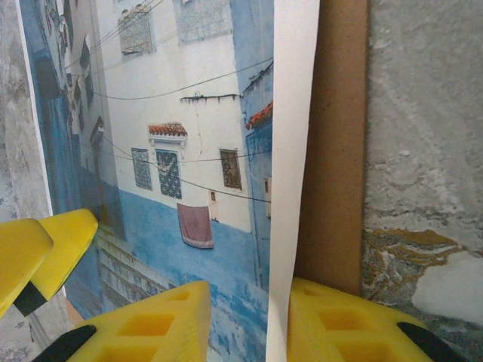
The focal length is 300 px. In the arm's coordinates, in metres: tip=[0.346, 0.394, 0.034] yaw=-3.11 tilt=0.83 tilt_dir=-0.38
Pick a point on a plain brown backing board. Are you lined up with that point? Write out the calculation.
Plain brown backing board: pixel (329, 246)
Spot straight below the gripper: (267, 281)
Gap right in the picture ≈ 0.023 m
Gap up in the picture ≈ 0.016 m
Picture right, in the arm's axes = (cos(yaw), sin(yaw)) = (cos(-3.11), sin(-3.11)) = (-1.000, -0.032)
Picture up, in the arm's axes = (-sin(yaw), cos(yaw)) = (0.032, -1.000)
Move = gap right × picture right + gap up × picture up = 0.023 × (-1.000, -0.032) + 0.016 × (0.032, -1.000) = (-0.022, -0.017) m
Target = tip + move = (0.346, 0.394) + (-0.022, -0.017) = (0.324, 0.377) m
Length of the move = √((-0.022)² + (-0.017)²) = 0.028 m
Lined up (within 0.02 m)? 0.028 ≥ 0.02, so no
